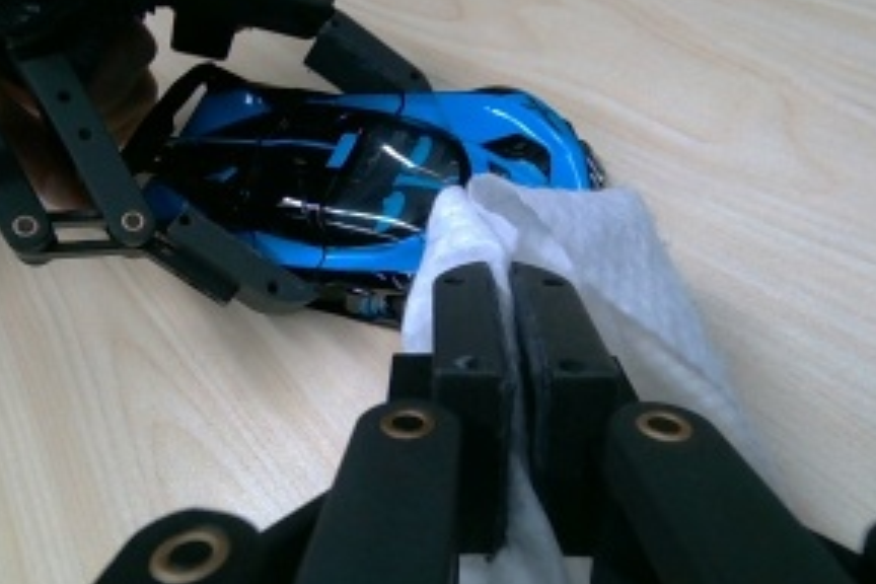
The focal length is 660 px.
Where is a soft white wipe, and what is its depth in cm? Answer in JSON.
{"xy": [582, 232], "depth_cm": 12.5}
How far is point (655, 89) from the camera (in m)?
0.19
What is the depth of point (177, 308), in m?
0.21
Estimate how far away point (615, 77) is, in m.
0.20
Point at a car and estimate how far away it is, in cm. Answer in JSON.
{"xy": [311, 168], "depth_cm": 17.9}
